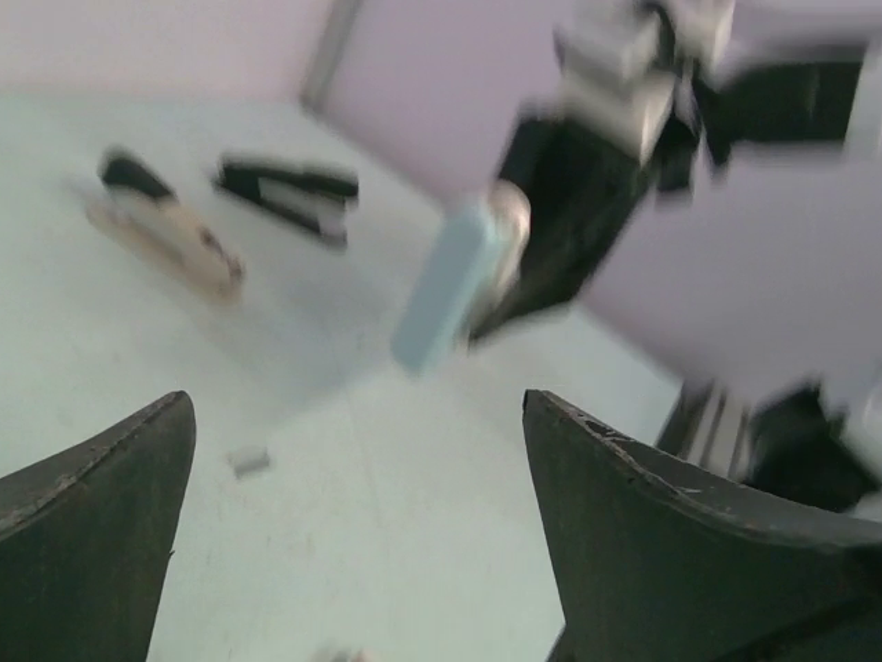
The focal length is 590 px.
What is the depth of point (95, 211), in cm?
50.4
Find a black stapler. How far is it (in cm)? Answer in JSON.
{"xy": [291, 195], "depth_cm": 62.2}
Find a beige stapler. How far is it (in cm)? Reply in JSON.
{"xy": [171, 235], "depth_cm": 47.2}
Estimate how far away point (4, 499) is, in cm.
8.1
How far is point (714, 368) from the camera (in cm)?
74.2
